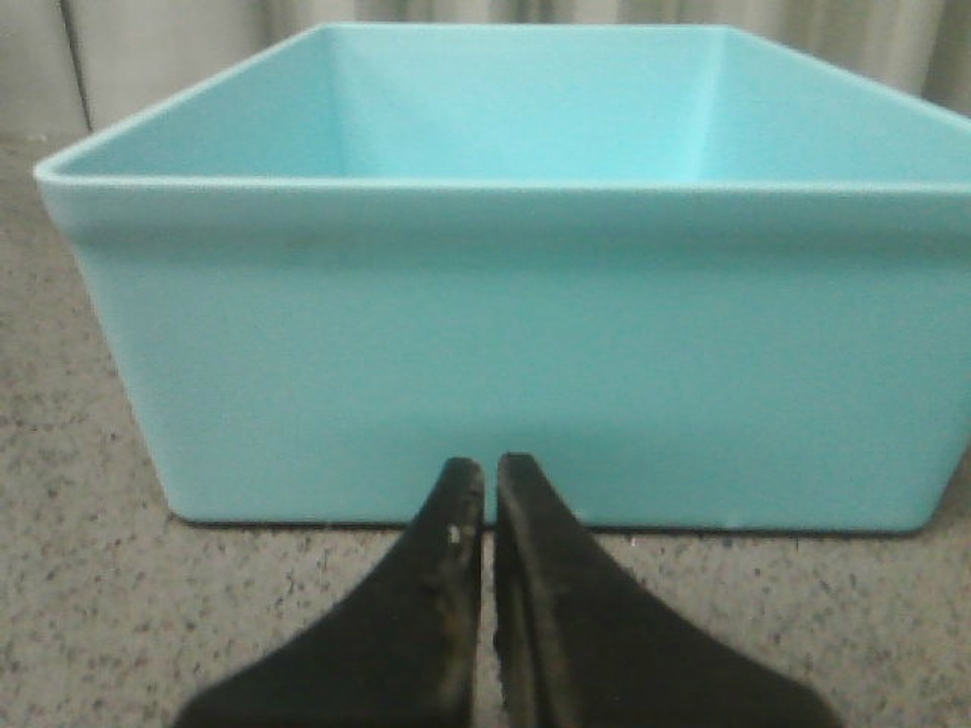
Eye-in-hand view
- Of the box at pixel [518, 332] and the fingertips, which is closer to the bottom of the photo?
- the fingertips
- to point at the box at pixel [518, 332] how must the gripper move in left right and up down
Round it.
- right 1 cm, up 1 cm
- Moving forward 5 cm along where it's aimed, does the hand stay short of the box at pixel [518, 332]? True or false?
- true
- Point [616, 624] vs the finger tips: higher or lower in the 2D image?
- lower
